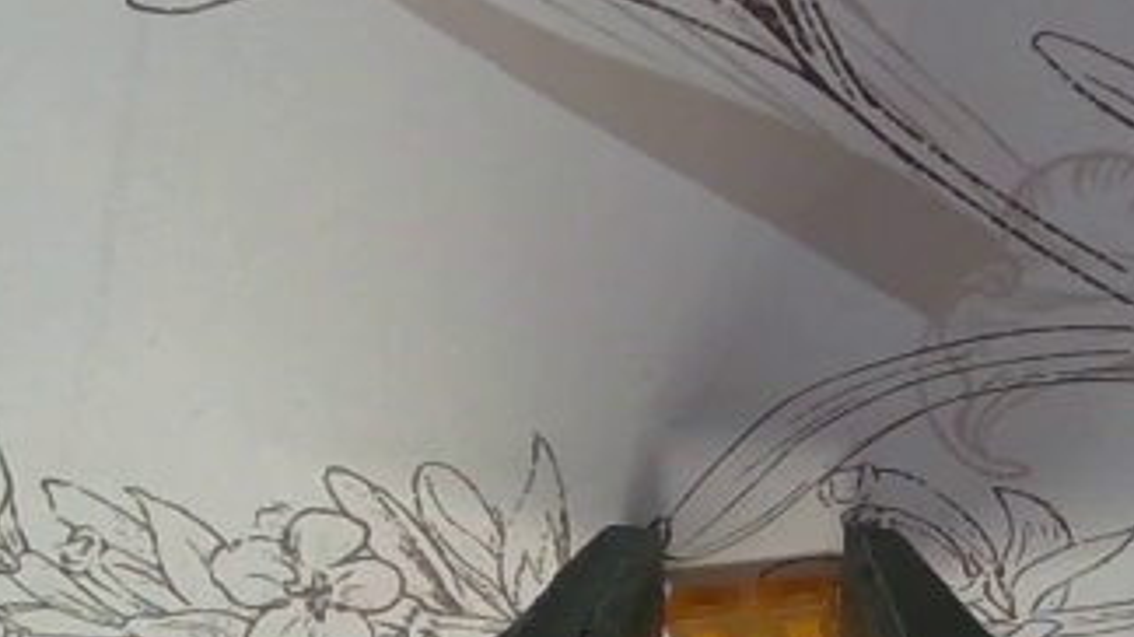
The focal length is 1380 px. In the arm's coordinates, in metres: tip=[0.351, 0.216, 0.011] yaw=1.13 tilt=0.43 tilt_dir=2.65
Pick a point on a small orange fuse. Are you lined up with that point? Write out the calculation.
Small orange fuse: pixel (747, 624)
Where the gripper would land: (718, 543)
Gap right in the picture ≈ 0.003 m
Gap up in the picture ≈ -0.008 m
Picture right, in the arm's axes = (cos(yaw), sin(yaw)) = (cos(1.13), sin(1.13)) = (0.427, 0.904)
Picture up, in the arm's axes = (-sin(yaw), cos(yaw)) = (-0.904, 0.427)
Move = gap right * picture right + gap up * picture up = 0.003 * (0.427, 0.904) + (-0.008) * (-0.904, 0.427) = (0.009, -0.001) m
Target = tip + move = (0.351, 0.216) + (0.009, -0.001) = (0.360, 0.215) m
Length of the move = sqrt(0.009^2 + (-0.001)^2) = 0.009 m
Lined up (within 0.02 m)? 0.009 < 0.02, so yes
